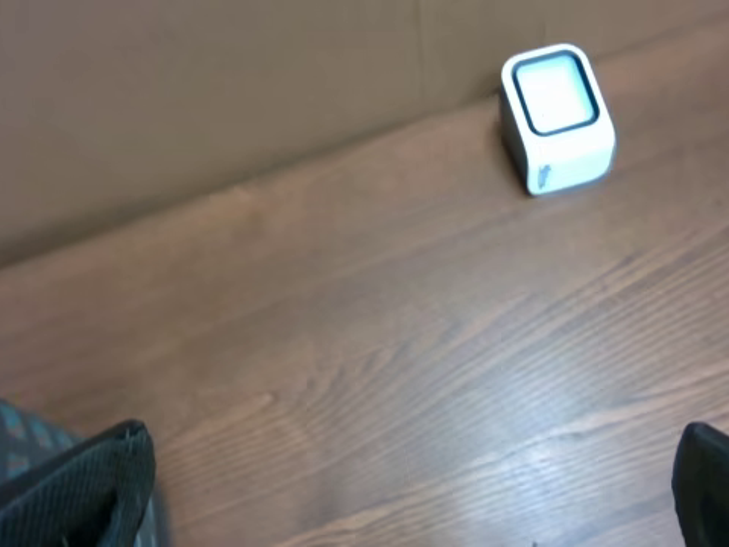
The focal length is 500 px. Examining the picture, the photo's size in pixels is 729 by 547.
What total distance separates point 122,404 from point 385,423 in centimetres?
25.2

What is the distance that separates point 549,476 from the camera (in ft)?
1.26

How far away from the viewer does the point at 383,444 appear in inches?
16.58

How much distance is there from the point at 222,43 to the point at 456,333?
0.34 metres

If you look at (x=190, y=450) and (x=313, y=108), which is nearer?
(x=190, y=450)

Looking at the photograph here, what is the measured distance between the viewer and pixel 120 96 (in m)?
0.48

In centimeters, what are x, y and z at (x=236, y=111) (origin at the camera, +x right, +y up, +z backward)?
(-13.2, 16.8, -52.5)

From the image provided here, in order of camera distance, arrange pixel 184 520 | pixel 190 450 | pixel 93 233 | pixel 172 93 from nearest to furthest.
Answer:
pixel 184 520 → pixel 190 450 → pixel 172 93 → pixel 93 233

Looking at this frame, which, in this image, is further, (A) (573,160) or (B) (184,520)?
(A) (573,160)

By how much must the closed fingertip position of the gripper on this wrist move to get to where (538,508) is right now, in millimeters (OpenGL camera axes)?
(130, -151, -281)

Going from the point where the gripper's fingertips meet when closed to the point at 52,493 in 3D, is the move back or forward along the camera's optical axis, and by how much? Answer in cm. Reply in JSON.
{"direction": "back", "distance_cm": 2.1}

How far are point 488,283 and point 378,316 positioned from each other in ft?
0.36

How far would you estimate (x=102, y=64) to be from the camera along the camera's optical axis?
0.45m

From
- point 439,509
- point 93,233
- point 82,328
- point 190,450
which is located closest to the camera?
point 439,509

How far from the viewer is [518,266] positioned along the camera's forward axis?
0.47 m

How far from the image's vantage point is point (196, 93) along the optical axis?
1.632 feet

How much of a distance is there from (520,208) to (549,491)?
27.3 centimetres

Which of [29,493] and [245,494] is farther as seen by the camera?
[245,494]

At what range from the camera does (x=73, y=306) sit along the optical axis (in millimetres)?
550

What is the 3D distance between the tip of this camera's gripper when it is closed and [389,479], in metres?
0.34

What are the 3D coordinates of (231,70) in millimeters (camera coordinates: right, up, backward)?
(-126, 195, -486)

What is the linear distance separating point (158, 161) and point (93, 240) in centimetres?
12.5

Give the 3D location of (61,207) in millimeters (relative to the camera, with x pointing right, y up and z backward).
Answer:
(-334, 73, -574)

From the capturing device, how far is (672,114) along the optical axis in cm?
52.6

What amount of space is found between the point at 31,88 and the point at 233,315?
26.4cm

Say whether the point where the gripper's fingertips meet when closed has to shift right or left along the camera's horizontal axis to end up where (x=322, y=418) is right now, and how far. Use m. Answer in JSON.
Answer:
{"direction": "left", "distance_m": 0.043}

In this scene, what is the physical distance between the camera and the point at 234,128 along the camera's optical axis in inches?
21.36
